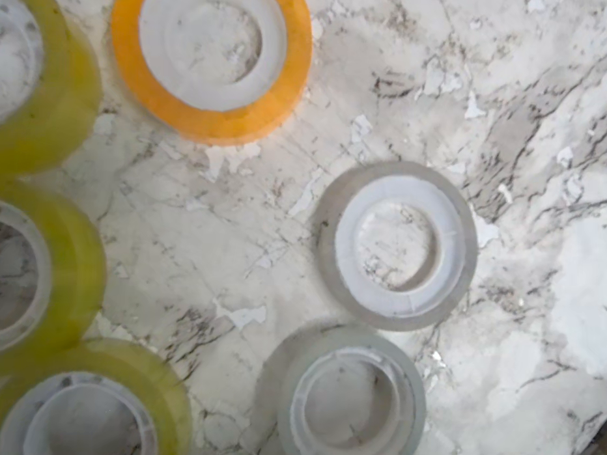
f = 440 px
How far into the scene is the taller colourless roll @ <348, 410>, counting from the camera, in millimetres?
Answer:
about 129 millimetres
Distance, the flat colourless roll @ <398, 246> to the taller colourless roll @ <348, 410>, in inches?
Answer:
about 1.9 inches
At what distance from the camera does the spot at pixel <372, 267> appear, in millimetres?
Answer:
about 132 millimetres
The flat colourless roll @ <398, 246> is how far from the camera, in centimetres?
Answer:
about 13.3 centimetres
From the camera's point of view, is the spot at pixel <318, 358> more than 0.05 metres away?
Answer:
yes
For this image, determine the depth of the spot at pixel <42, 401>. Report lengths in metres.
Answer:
about 0.113 metres
